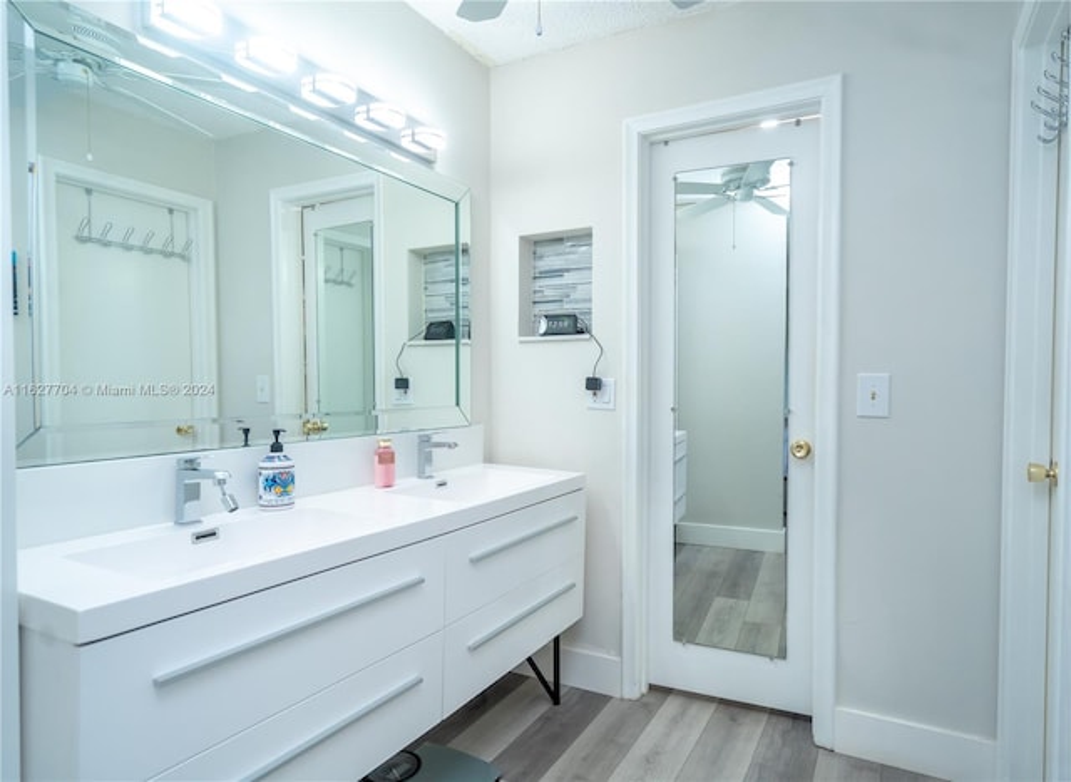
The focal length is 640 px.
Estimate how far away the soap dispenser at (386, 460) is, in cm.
201.2
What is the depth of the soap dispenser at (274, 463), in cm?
164.5
